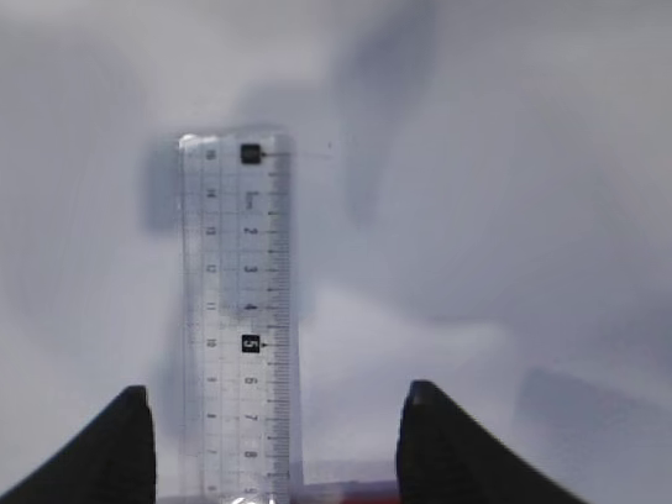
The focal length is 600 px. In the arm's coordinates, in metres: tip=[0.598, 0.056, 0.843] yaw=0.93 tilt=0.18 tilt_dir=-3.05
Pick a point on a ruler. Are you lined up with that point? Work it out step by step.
Ruler: at (234, 173)
Going straight down, the gripper lands at: (290, 318)
Gap right in the image ≈ -0.016 m
Gap up in the image ≈ 0.038 m
Image right, in the arm's axes = (cos(yaw), sin(yaw)) = (cos(0.93), sin(0.93)) = (0.598, 0.802)
Image up, in the arm's axes = (-sin(yaw), cos(yaw)) = (-0.802, 0.598)
Move = gap right × image right + gap up × image up = -0.016 × (0.598, 0.802) + 0.038 × (-0.802, 0.598) = (-0.040, 0.010) m
Target = tip + move = (0.598, 0.056) + (-0.040, 0.010) = (0.558, 0.066) m
Length of the move = √((-0.040)² + 0.010²) = 0.041 m
Lined up (within 0.02 m)? 0.041 ≥ 0.02, so no
